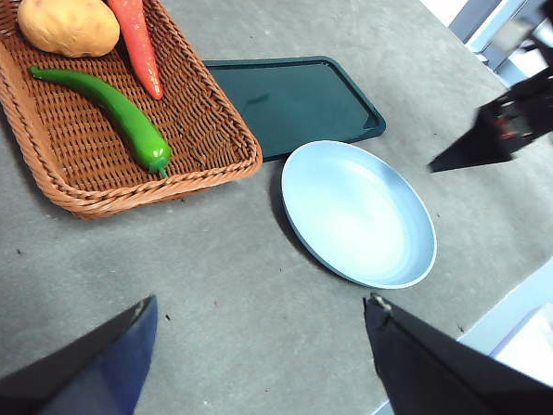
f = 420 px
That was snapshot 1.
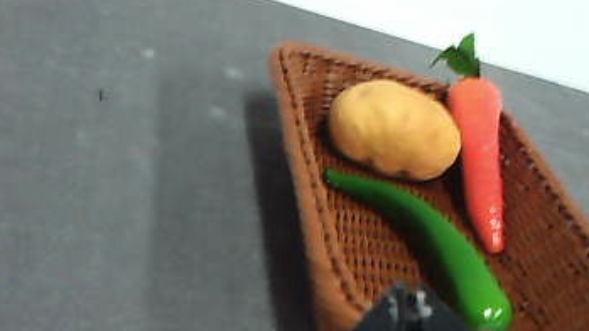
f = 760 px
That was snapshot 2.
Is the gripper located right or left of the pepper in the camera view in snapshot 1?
right

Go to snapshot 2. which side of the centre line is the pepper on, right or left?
right

